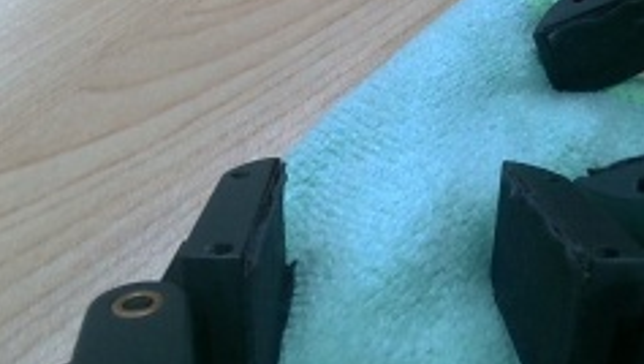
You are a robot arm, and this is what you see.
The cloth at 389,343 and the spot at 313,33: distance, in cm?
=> 8.5 cm
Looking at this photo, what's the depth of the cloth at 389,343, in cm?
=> Its depth is about 9.1 cm.
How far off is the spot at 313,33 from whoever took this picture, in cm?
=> Depth: 14.7 cm.
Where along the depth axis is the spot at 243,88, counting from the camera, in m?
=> Maybe 0.137 m.
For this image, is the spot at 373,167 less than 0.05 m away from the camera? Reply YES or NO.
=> NO
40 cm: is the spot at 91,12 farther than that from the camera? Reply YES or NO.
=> NO
